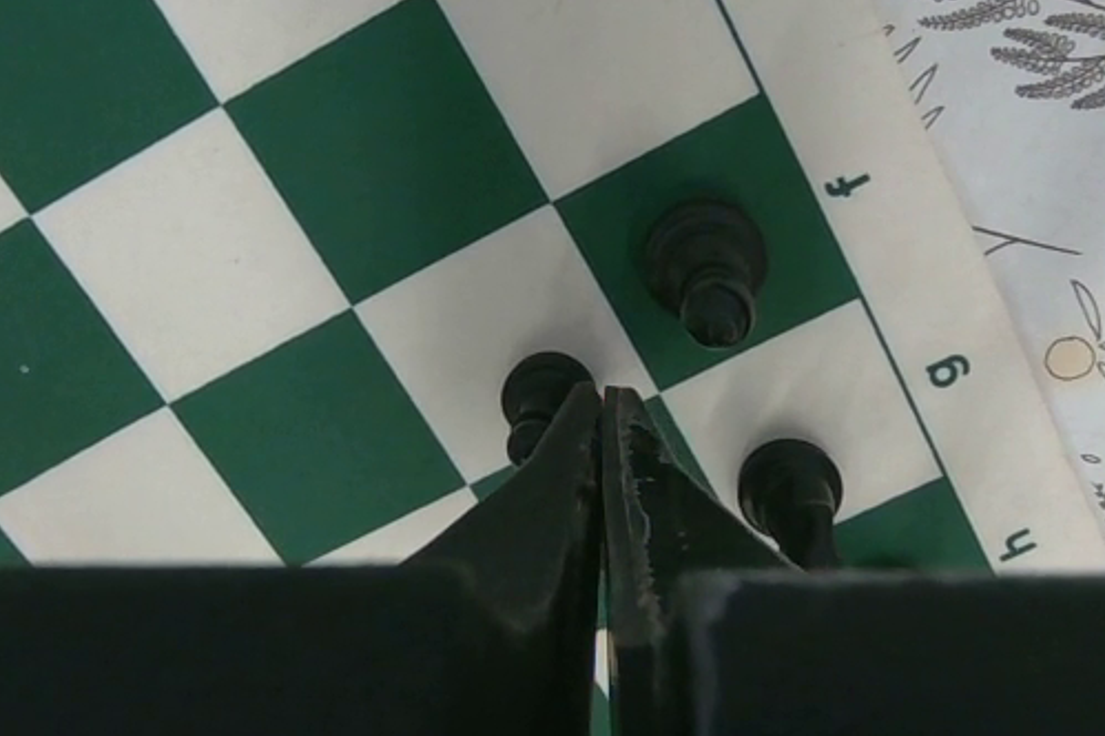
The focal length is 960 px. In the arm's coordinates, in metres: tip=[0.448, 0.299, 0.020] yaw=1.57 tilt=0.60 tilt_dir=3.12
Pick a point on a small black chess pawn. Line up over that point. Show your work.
Small black chess pawn: at (541, 382)
Where the gripper would land: (606, 378)
Offset right in the picture ≈ -0.011 m
Offset up in the picture ≈ 0.001 m
Picture right, in the arm's axes = (cos(yaw), sin(yaw)) = (cos(1.57), sin(1.57)) = (0.001, 1.000)
Picture up, in the arm's axes = (-sin(yaw), cos(yaw)) = (-1.000, 0.001)
Move = offset right · picture right + offset up · picture up = -0.011 · (0.001, 1.000) + 0.001 · (-1.000, 0.001) = (-0.001, -0.011) m
New position = tip + move = (0.448, 0.299) + (-0.001, -0.011) = (0.447, 0.288) m
Length of the move = √((-0.001)² + (-0.011)²) = 0.011 m
Lined up before the move (within 0.02 m)? 0.011 < 0.02, so yes
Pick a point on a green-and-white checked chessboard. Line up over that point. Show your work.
Green-and-white checked chessboard: at (220, 56)
Where the gripper would land: (606, 378)
Offset right in the picture ≈ -0.058 m
Offset up in the picture ≈ 0.054 m
Picture right, in the arm's axes = (cos(yaw), sin(yaw)) = (cos(1.57), sin(1.57)) = (0.001, 1.000)
Picture up, in the arm's axes = (-sin(yaw), cos(yaw)) = (-1.000, 0.001)
Move = offset right · picture right + offset up · picture up = -0.058 · (0.001, 1.000) + 0.054 · (-1.000, 0.001) = (-0.054, -0.058) m
New position = tip + move = (0.448, 0.299) + (-0.054, -0.058) = (0.394, 0.241) m
Length of the move = √((-0.054)² + (-0.058)²) = 0.079 m
Lined up before the move (within 0.02 m)? 0.079 ≥ 0.02, so no
